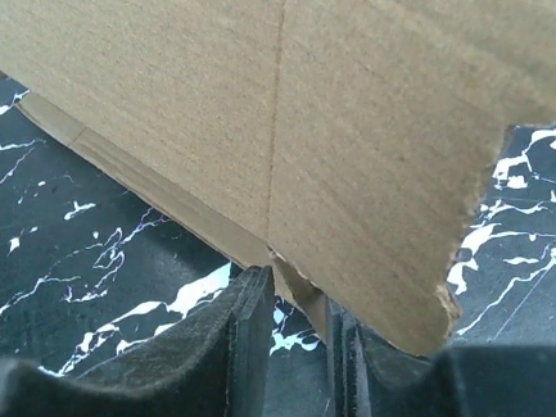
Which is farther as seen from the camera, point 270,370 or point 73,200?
point 73,200

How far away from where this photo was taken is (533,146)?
0.687ft

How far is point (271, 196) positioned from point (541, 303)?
12.7 cm

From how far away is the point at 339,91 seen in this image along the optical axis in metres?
0.079

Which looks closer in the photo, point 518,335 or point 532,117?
point 532,117

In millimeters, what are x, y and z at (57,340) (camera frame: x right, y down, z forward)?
(-94, 56, 222)

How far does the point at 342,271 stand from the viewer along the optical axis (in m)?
0.096

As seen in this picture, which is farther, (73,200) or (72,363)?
(73,200)

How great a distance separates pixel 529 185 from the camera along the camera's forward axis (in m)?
0.201

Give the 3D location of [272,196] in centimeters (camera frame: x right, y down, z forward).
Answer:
(-0.1, -0.2, 10.5)

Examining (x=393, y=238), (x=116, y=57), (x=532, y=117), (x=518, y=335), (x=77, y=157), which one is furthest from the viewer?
(x=77, y=157)

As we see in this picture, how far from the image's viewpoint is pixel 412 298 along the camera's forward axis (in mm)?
83

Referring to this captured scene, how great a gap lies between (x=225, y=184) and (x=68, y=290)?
5.88 inches

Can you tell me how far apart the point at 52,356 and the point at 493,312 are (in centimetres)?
18.0

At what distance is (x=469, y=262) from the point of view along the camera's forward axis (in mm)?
192

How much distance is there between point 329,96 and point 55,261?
7.90 inches

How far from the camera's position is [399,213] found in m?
0.079

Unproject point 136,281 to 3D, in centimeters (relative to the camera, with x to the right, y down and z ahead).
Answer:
(-6.1, 3.2, 22.6)

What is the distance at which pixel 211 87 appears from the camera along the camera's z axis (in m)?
0.104

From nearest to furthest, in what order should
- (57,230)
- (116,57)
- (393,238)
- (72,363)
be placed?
(393,238)
(116,57)
(72,363)
(57,230)

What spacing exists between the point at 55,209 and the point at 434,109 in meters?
0.232

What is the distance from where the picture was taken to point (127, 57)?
4.65 inches

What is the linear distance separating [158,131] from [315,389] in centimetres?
11.2
